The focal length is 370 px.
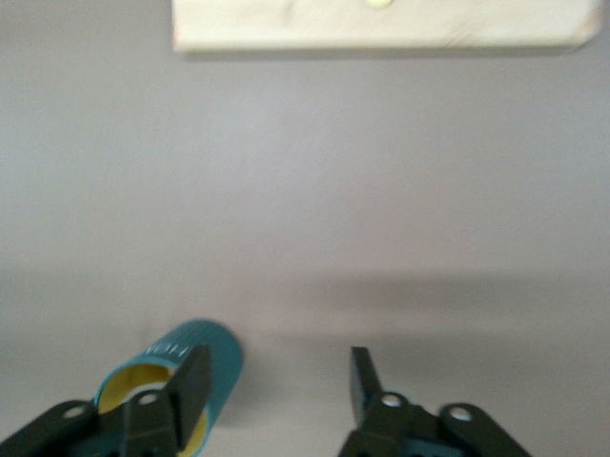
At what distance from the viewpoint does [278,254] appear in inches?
12.87

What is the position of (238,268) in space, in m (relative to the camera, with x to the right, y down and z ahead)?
(-0.062, 0.035, 0.331)

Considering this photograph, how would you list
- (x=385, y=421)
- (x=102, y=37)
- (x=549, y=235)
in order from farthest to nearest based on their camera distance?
1. (x=102, y=37)
2. (x=549, y=235)
3. (x=385, y=421)

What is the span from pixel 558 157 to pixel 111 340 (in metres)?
0.427

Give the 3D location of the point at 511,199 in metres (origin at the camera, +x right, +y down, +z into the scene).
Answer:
(0.169, -0.025, 0.304)

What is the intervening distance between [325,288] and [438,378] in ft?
0.412

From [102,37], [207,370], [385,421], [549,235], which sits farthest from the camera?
[102,37]

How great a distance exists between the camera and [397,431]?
98mm

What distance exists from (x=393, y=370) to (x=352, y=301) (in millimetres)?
71

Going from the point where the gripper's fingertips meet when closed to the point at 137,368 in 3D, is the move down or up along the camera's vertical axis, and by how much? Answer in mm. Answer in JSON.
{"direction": "down", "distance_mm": 41}

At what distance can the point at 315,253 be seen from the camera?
32.3 cm

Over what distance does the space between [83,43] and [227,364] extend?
1.035ft

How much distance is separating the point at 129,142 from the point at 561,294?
0.399 metres

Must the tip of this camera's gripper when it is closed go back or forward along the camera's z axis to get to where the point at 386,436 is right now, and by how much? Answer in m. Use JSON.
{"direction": "back", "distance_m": 0.071}

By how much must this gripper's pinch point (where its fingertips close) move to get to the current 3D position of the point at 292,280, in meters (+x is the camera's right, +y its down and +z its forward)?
(-0.003, -0.015, 0.163)

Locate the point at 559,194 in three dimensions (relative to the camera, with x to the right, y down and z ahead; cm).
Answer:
(20.7, -2.9, 29.9)

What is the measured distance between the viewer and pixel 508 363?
1.023 feet

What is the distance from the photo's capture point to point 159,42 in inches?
12.84

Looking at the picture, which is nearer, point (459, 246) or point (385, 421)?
point (385, 421)

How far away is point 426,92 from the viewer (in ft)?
1.001

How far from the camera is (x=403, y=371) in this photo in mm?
322

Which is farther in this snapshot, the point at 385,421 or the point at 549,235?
the point at 549,235

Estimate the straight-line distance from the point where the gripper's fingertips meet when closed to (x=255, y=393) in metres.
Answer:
0.199

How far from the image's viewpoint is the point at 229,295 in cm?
33.4

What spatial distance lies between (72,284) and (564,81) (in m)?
0.468

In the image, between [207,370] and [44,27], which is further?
[44,27]

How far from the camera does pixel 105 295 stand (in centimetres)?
34.7
